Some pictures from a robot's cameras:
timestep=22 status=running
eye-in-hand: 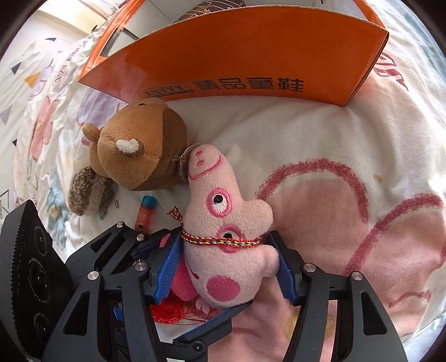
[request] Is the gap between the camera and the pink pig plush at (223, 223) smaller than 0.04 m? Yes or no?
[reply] no
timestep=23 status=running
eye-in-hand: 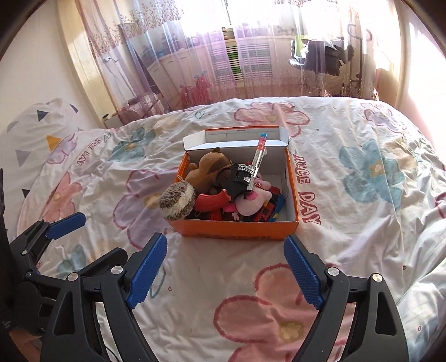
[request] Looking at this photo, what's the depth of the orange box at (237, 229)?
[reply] It's roughly 0.277 m from the lens.
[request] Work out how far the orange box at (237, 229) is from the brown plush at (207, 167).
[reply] Roughly 0.131 m.
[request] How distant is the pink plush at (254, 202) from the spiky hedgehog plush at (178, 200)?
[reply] Around 0.124 m.
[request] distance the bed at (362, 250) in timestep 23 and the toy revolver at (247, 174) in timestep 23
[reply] roughly 0.257 m
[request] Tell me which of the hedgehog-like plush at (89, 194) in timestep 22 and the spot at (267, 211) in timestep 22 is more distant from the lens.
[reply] The hedgehog-like plush at (89, 194) in timestep 22, by depth.
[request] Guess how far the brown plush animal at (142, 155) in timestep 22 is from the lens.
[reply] I'd say 0.088 m.
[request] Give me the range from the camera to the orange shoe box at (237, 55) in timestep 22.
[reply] About 0.076 m from the camera.
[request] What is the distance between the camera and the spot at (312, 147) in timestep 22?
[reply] Close to 0.100 m.
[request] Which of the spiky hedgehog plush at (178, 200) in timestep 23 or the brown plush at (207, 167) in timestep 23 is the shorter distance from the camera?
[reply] That's the spiky hedgehog plush.
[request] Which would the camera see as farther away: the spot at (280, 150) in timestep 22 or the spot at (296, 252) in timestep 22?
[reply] The spot at (280, 150) in timestep 22 is farther.
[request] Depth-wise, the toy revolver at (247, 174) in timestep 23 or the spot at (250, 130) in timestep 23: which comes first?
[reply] That would be the toy revolver at (247, 174) in timestep 23.
